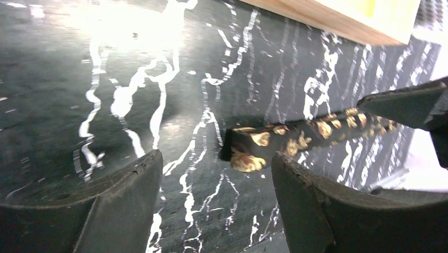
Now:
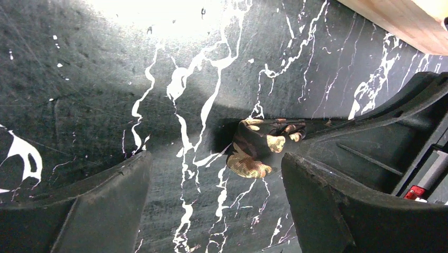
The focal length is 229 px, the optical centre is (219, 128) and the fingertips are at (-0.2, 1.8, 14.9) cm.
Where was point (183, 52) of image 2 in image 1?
[122, 73]
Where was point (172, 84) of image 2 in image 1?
[115, 103]
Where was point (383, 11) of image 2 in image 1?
[310, 15]
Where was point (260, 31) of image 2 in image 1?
[195, 45]
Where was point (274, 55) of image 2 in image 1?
[215, 64]
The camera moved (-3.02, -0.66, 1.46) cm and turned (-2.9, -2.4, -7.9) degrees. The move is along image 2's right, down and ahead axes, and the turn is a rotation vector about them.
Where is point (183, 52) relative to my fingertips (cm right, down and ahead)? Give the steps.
Same point in image 1: (122, 73)
Lens distortion: small
Without the rotation = (122, 73) rotated by (2.9, 2.4, 7.9) degrees = (141, 49)
Parallax in x = 141 - 183 = -42 px
Pixels from centre = 141 - 219 = -78 px
Depth = (focal length · move right - pixels from centre · move ahead) / parallax = (229 · (-3.02) - (-78) · 1.46) / (-42) = (-691.58 - (-113.88)) / (-42) = -577.7 / (-42) = 13.8 cm
Right of the camera = (x - centre x) · depth / focal length = (183 - 219) · 13.8 / 229 = -2.2 cm
Down from the camera = (y - centre y) · depth / focal length = (52 - 128) · 13.8 / 229 = -4.6 cm
Offset = (right, down, depth) - fingertips = (-2.2, -4.6, 13.8) - (-0.2, 1.8, 14.9) = (-2.0, -6.4, -1.1) cm
Between the fingers? no
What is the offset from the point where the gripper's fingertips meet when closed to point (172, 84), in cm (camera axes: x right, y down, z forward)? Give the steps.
Same point in image 1: (115, 103)
Lens distortion: small
Without the rotation = (115, 103) rotated by (2.9, 2.4, 7.9) degrees = (131, 78)
Parallax in x = 131 - 172 = -41 px
Pixels from centre = 131 - 219 = -88 px
Depth = (focal length · move right - pixels from centre · move ahead) / parallax = (229 · (-3.02) - (-88) · 1.46) / (-41) = (-691.58 - (-128.48)) / (-41) = -563.1 / (-41) = 13.7 cm
Right of the camera = (x - centre x) · depth / focal length = (172 - 219) · 13.7 / 229 = -2.8 cm
Down from the camera = (y - centre y) · depth / focal length = (84 - 128) · 13.7 / 229 = -2.6 cm
Offset = (right, down, depth) - fingertips = (-2.8, -2.6, 13.7) - (-0.2, 1.8, 14.9) = (-2.6, -4.4, -1.2) cm
Between the fingers? no
